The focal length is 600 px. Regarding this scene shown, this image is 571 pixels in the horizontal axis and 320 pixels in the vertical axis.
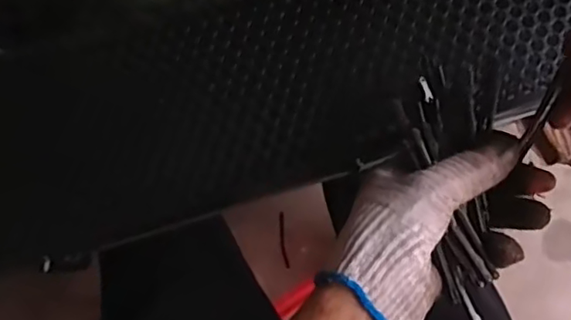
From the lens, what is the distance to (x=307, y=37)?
0.400 meters

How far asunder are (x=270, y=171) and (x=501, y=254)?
0.155 m

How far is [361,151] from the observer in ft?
1.268

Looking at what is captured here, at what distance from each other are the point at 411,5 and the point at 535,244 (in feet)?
2.438

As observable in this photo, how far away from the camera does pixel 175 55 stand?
1.357 ft

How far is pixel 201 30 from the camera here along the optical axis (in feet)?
1.338

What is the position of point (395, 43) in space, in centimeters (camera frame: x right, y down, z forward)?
(7.4, -7.8, 38.8)

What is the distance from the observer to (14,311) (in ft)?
3.477

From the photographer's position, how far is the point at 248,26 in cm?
40.3

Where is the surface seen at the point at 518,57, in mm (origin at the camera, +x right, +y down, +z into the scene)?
(156, -68, 378)

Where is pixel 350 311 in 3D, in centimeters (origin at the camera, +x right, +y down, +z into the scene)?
(3.3, 7.4, 29.6)

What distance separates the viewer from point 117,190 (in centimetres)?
44.2

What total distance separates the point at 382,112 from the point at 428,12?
0.076 metres

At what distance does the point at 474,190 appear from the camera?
0.319m

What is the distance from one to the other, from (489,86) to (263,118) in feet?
0.494

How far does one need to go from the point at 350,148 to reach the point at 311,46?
74 millimetres

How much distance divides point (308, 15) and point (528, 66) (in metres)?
0.151

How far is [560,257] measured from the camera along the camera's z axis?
100.3 cm
